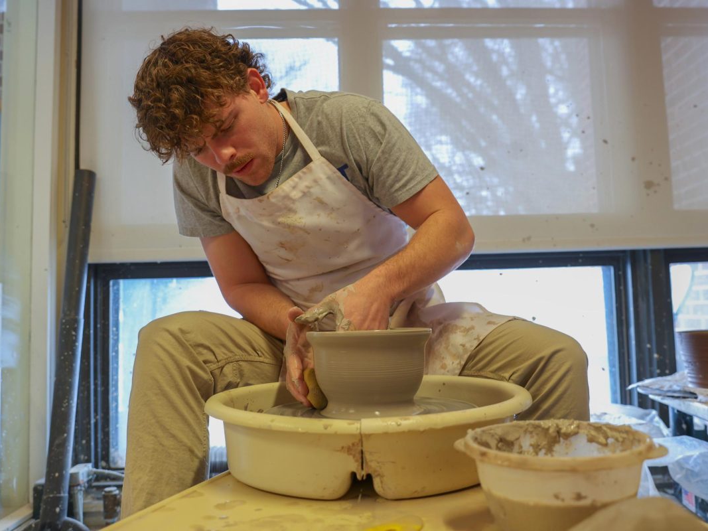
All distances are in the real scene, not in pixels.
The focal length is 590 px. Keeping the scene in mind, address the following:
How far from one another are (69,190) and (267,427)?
1650 millimetres

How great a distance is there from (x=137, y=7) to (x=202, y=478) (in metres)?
1.79

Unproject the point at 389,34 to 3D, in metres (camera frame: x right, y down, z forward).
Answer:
(0.13, -0.85, 2.16)

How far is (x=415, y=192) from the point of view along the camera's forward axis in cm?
120

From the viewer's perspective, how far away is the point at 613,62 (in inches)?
85.2

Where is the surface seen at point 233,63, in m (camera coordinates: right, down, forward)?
(-0.25, -0.43, 1.24)

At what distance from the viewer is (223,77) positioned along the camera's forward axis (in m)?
1.20

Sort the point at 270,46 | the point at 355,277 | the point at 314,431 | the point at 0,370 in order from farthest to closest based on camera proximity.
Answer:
the point at 270,46 → the point at 0,370 → the point at 355,277 → the point at 314,431

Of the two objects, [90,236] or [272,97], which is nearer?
[272,97]

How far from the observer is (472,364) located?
119 centimetres

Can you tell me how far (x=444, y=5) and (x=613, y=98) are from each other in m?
0.72

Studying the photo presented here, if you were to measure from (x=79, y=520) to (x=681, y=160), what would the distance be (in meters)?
2.43

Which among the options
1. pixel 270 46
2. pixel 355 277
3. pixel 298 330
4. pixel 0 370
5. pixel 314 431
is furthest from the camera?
pixel 270 46

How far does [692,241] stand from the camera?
83.4 inches

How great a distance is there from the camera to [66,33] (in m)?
2.16

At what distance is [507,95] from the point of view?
2.15 m

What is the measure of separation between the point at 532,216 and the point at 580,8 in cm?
81

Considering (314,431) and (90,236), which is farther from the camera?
(90,236)

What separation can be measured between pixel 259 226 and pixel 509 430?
79cm

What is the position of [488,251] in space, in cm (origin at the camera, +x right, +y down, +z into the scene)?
(49, -5, 211)

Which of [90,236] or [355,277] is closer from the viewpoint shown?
[355,277]

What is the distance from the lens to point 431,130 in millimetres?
2132

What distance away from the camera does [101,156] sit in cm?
212
